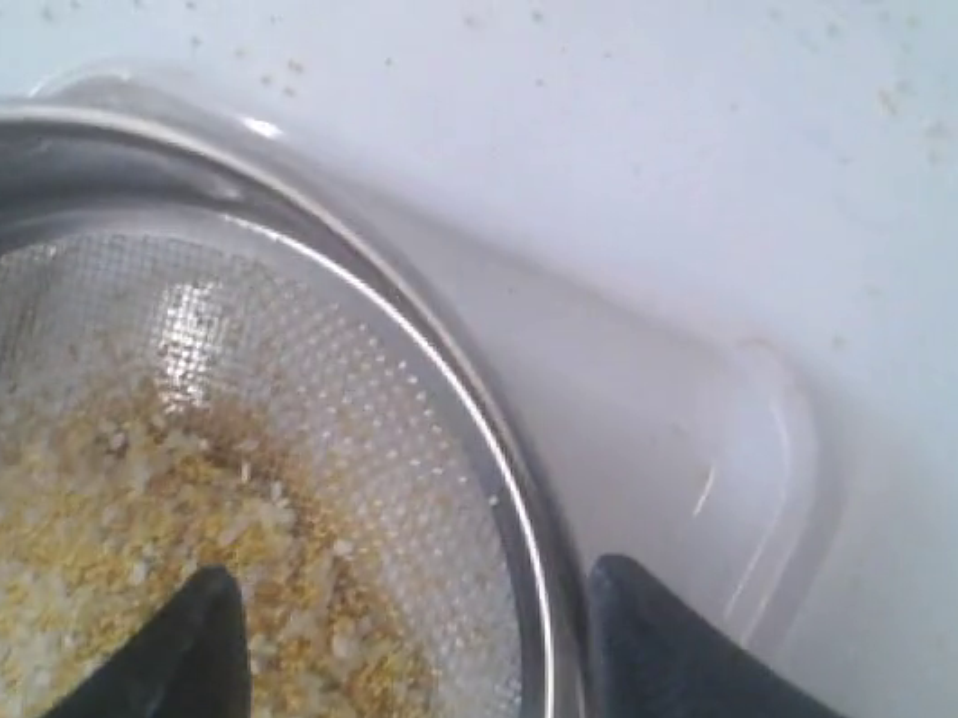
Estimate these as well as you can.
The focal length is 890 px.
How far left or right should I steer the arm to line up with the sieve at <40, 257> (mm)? left: 80 millimetres
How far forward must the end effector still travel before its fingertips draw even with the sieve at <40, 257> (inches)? 3.9 inches
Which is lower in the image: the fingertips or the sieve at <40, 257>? the fingertips
